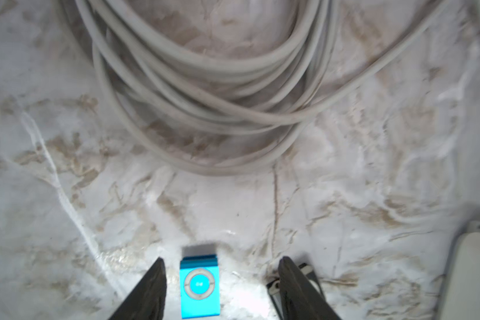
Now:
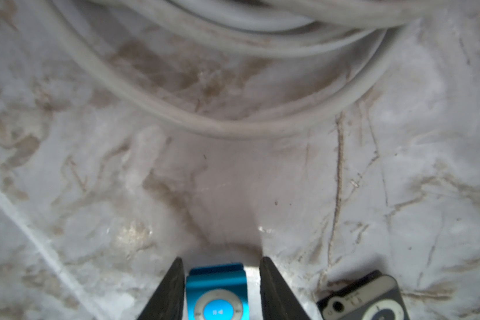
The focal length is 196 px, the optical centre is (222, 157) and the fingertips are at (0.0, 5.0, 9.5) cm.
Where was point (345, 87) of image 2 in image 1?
[274, 148]
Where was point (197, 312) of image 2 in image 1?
[186, 283]
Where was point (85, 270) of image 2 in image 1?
[114, 256]
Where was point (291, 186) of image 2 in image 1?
[247, 204]
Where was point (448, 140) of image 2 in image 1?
[340, 180]
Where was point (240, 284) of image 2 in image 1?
[214, 266]
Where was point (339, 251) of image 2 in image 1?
[279, 248]
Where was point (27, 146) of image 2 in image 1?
[90, 175]
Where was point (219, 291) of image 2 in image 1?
[201, 269]
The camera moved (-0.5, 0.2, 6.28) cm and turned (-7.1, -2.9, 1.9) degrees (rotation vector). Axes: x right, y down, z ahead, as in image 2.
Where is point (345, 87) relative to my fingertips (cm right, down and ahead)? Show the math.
Same point in image 1: (274, 148)
Lens distortion: small
With the camera's turn undone = (274, 148) rotated by (7.1, 2.9, -1.9) degrees = (285, 121)
Parallax in x = 285 - 345 = -60 px
Pixels from centre = 285 - 222 = 63 px
Depth = (focal length * move right - pixels from centre * move ahead) / parallax = (196 * (-0.5) - 63 * 6.28) / (-60) = (-98 - 395.64) / (-60) = -493.64 / (-60) = 8.2 cm
Right of the camera = (x - centre x) * depth / focal length = (345 - 222) * 8.2 / 196 = 5.1 cm
Down from the camera = (y - centre y) * depth / focal length = (87 - 157) * 8.2 / 196 = -2.9 cm
Offset = (right, down, depth) - fingertips = (5.1, -2.9, 8.2) - (0.0, 5.0, 9.5) = (5.1, -7.9, -1.3) cm
Would closing now pinch that exact spot? no
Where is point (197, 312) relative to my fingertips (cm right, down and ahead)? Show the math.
Same point in image 1: (186, 283)
Lens distortion: small
With the camera's turn undone = (186, 283) rotated by (7.1, 2.9, -1.9) degrees = (202, 251)
Parallax in y = 251 - 312 = -61 px
Pixels from centre = 251 - 157 = 94 px
Depth = (focal length * move down - pixels from centre * move ahead) / parallax = (196 * 0.2 - 94 * 6.28) / (-61) = (39.2 - 590.32) / (-61) = -551.12 / (-61) = 9.0 cm
Right of the camera ~ -1.1 cm
Down from the camera ~ 6.7 cm
Offset = (right, down, depth) - fingertips = (-1.1, 6.7, 9.0) - (0.0, 5.0, 9.5) = (-1.1, 1.7, -0.5) cm
Would closing now pinch that exact spot? maybe
